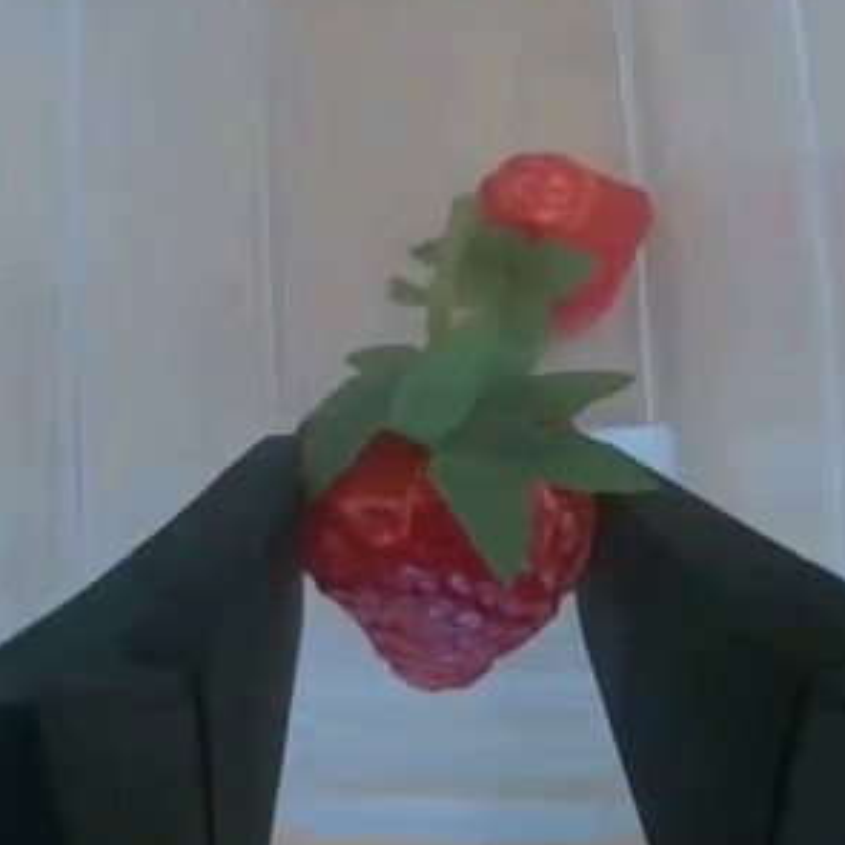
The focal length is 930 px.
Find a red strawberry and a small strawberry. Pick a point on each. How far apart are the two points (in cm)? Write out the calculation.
Red strawberry: at (396, 565), depth ≈ 8.9 cm
Small strawberry: at (422, 517), depth ≈ 8.8 cm
Difference in the image plane ≈ 0.5 cm
Depth difference = 8.9 - 8.8 = 0.1 cm
Distance = sqrt(difference in the image plane^2 + depth difference^2) = sqrt(0.5^2 + 0.1^2) = 0.5 cm
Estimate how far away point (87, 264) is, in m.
0.20
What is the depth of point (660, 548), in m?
0.08
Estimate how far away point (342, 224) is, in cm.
19.4
